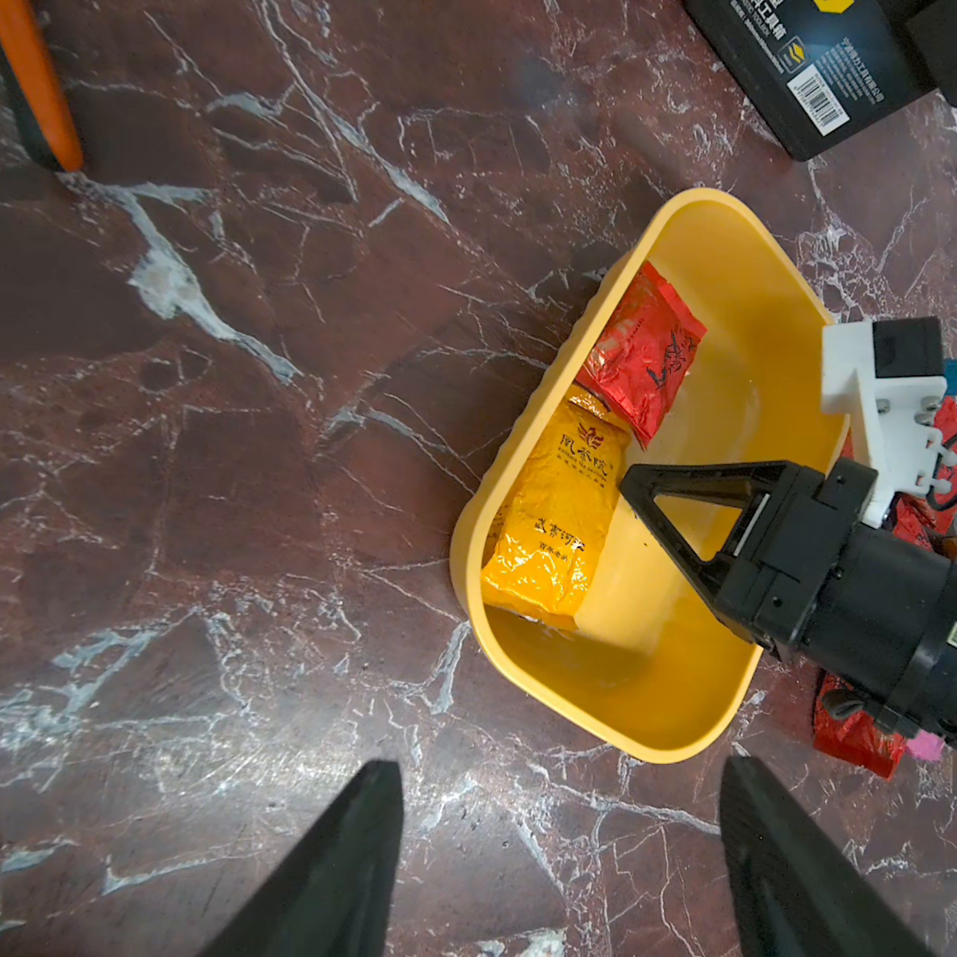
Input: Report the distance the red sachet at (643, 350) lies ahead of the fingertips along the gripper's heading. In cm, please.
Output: I'd say 21.6cm.
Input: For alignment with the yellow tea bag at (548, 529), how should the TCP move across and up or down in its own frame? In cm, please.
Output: Move 0.5cm to the left and 4.1cm down.
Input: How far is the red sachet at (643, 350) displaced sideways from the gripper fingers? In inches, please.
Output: 1.8in to the right, more or less.
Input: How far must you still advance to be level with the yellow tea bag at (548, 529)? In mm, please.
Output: 143mm forward.
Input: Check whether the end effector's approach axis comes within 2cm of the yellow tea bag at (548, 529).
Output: No
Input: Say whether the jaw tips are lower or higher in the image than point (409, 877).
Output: The jaw tips are higher in the image.
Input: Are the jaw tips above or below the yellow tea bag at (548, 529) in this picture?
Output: The jaw tips appear below the yellow tea bag at (548, 529) in the picture.
